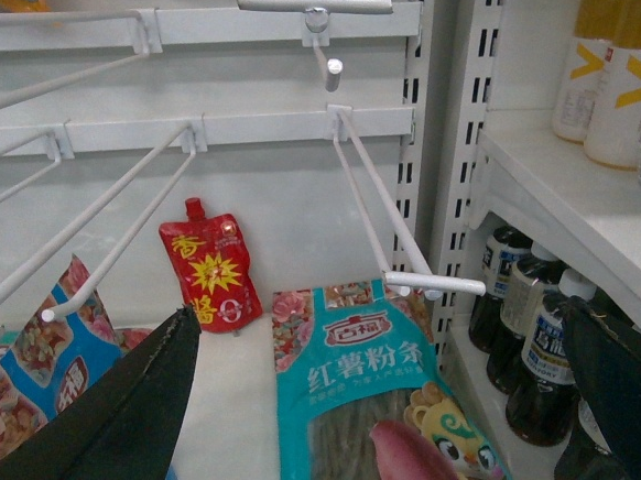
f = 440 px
Estimate the distance from the fingertips to the teal noodle bag at pixel [368, 411]. (in cm) Reply in plain English.
Answer: Approximately 34.6 cm.
